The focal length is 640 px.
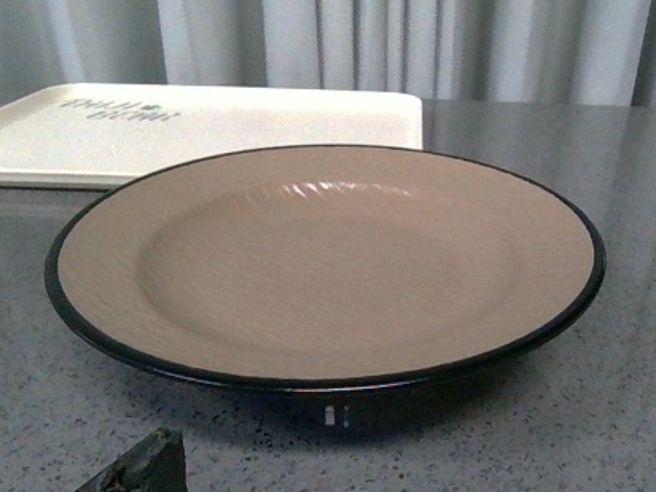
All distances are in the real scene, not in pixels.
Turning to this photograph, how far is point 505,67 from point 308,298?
50.6 centimetres

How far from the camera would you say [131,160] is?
0.52 meters

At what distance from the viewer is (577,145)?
0.55 m

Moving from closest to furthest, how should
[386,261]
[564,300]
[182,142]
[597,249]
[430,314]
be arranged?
[564,300]
[597,249]
[430,314]
[386,261]
[182,142]

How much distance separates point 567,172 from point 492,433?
1.061ft

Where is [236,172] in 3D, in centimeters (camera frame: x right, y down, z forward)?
(-4.8, -3.8, 34.7)

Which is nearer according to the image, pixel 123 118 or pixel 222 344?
pixel 222 344

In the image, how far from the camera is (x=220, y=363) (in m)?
0.20

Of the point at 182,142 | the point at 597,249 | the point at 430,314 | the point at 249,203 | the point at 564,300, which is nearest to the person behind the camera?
the point at 564,300

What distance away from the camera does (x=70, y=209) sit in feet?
1.40

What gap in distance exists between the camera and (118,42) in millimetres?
746

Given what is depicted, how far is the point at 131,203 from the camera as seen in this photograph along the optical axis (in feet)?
1.01

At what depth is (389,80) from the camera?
71.1cm

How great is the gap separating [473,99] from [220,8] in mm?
290

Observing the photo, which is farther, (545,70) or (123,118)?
(545,70)

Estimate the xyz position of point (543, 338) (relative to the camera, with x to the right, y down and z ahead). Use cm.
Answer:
(6.9, 2.9, 19.6)

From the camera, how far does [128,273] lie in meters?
0.26

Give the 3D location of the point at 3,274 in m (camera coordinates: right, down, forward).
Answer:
(-0.171, 0.016, 0.347)

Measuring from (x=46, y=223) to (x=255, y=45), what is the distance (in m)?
0.40

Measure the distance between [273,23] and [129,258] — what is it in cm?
49.2

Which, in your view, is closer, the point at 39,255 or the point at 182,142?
the point at 39,255

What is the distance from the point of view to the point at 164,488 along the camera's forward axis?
0.09m

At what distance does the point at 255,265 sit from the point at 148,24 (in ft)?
1.74
